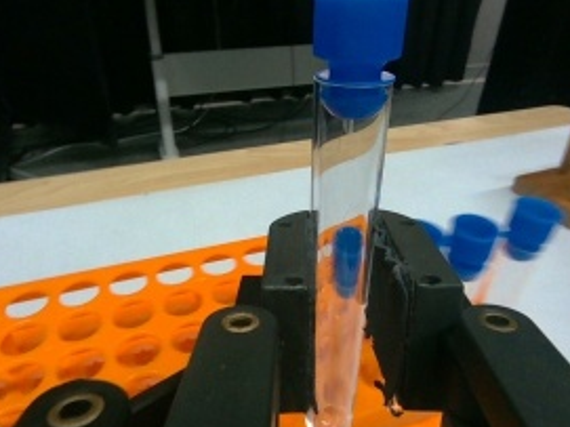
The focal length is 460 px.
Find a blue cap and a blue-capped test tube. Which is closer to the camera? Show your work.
Blue cap: at (539, 215), depth: about 15.6 cm
Blue-capped test tube: at (358, 13), depth: about 6.1 cm
Depths: 6.1 < 15.6
Closer: blue-capped test tube
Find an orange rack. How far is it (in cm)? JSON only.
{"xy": [102, 324], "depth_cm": 20.1}
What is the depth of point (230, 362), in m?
0.062
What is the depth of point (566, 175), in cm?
40.3
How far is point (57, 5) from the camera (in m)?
1.374
